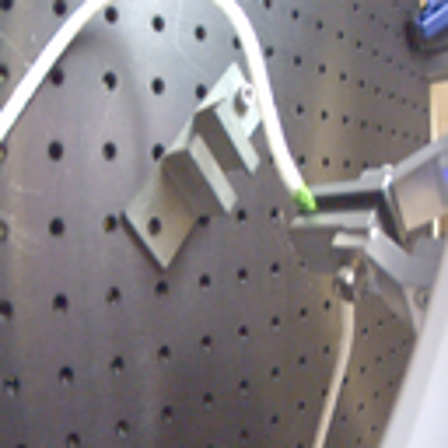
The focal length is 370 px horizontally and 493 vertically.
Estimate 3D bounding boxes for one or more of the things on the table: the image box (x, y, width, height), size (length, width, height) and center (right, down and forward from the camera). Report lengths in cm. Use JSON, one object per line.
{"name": "metal bracket", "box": [126, 63, 133, 207], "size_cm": [8.4, 3.0, 2.8], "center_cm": [-0.6, -2.4, 17.0]}

